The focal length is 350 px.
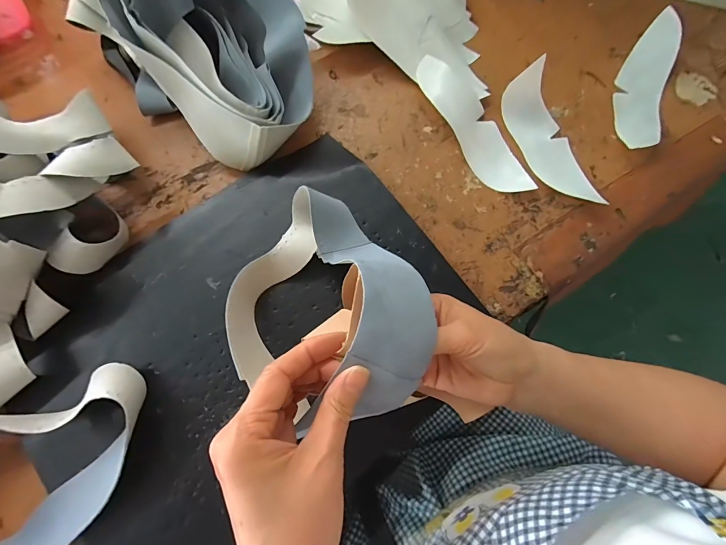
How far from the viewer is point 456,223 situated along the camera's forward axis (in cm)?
40.4

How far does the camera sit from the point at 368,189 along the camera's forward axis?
389 millimetres

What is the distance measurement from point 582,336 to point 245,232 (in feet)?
3.615

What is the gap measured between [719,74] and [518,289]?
42.6cm

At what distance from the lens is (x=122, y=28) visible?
0.351 m

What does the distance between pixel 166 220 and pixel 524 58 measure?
491mm

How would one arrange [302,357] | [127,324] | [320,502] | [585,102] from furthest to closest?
[585,102], [127,324], [302,357], [320,502]

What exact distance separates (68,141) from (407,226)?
341 mm

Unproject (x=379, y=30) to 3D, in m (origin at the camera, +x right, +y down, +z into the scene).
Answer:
(0.021, -0.298, 0.435)

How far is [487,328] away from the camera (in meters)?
0.265

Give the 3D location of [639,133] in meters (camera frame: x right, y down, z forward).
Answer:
(0.336, -0.169, 0.429)

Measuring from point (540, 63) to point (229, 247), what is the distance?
407 mm

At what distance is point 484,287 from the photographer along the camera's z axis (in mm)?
383

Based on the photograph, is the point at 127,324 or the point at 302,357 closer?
the point at 302,357

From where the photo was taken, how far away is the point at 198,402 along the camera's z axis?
0.328 metres

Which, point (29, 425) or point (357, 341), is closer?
point (357, 341)

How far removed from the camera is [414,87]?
0.449 metres

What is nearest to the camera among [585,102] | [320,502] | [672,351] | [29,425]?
[320,502]

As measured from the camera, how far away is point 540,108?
44.0cm

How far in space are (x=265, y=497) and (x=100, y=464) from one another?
227 mm

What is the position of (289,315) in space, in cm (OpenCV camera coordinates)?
(-7.3, 4.2, 35.1)

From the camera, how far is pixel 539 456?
0.377 metres

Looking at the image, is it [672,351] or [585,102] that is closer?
[585,102]
